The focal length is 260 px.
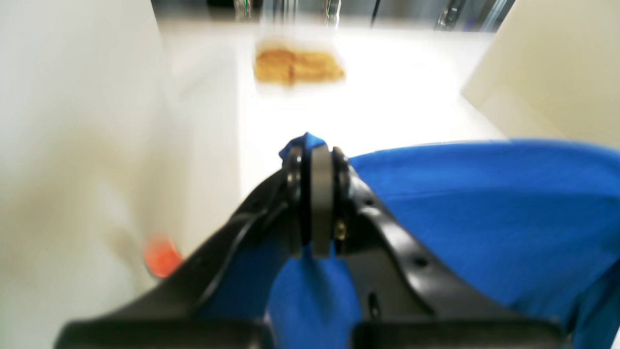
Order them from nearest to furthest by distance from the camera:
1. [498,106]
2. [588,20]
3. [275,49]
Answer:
[588,20], [498,106], [275,49]

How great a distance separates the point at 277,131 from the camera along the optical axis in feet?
2.35

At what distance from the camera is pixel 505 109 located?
75.0 cm

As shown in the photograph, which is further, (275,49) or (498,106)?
(275,49)

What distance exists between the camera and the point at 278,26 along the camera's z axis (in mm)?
1157

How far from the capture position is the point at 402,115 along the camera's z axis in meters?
0.79

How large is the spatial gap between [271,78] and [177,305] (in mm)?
916

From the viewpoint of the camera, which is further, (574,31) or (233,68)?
(233,68)

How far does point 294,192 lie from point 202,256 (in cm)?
3.9

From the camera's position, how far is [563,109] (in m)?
0.62

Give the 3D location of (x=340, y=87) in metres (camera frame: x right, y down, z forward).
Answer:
(0.083, -0.300, 0.876)

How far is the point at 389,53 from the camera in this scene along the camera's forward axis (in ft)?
3.46

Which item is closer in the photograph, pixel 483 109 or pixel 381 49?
pixel 483 109

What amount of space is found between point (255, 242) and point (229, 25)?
50.37 inches

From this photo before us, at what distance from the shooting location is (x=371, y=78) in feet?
3.02

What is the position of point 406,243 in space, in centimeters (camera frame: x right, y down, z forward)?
(2.3, 1.7, 6.8)

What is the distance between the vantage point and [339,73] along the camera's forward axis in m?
0.93

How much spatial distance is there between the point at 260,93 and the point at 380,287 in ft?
2.73

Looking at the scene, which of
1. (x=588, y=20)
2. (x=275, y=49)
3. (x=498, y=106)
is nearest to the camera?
(x=588, y=20)

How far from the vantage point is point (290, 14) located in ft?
3.98

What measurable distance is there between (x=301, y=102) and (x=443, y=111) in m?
0.45

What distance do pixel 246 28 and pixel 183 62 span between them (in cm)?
34.6

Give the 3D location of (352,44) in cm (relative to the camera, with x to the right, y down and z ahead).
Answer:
(15.6, -55.1, 109.0)
